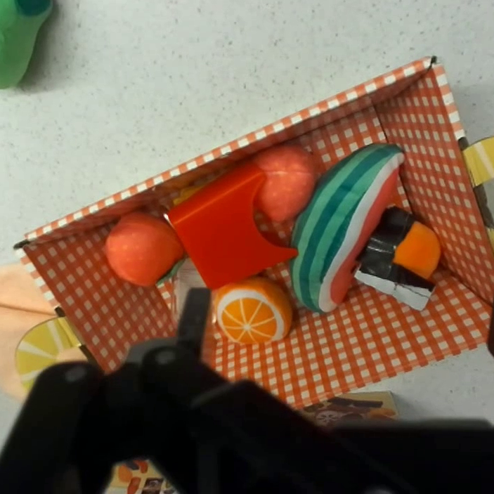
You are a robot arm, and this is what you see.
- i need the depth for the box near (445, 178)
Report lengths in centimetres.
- 32 centimetres
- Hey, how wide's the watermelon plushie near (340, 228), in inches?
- 2 inches
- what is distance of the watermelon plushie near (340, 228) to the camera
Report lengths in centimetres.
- 34 centimetres
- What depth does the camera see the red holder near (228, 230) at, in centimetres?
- 35 centimetres
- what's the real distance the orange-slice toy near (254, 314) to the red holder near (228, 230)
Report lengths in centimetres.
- 7 centimetres
